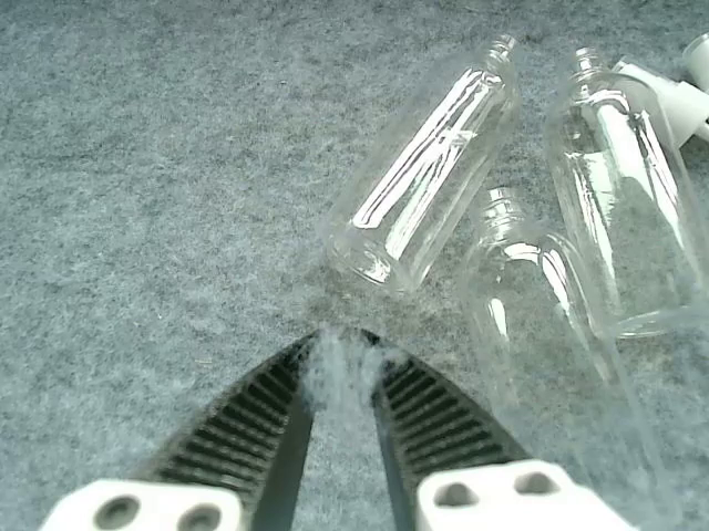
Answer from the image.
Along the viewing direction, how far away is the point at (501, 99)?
The depth is 224 mm.

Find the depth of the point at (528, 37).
236 mm or so.

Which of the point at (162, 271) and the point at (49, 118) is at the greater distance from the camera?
The point at (49, 118) sits farther back.

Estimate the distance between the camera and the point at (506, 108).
Depth: 222 mm.

